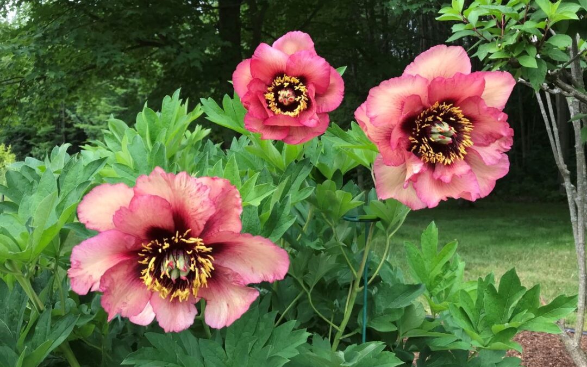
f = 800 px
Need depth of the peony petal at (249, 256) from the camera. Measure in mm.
Somewhere near 618 mm.

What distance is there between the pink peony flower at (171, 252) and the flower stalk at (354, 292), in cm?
Estimated: 22.5 cm.

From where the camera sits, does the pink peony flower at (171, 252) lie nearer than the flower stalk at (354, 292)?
Yep

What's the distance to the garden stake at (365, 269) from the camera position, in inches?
It's about 30.1 in away.

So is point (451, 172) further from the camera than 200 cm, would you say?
Nope

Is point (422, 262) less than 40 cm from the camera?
Nope

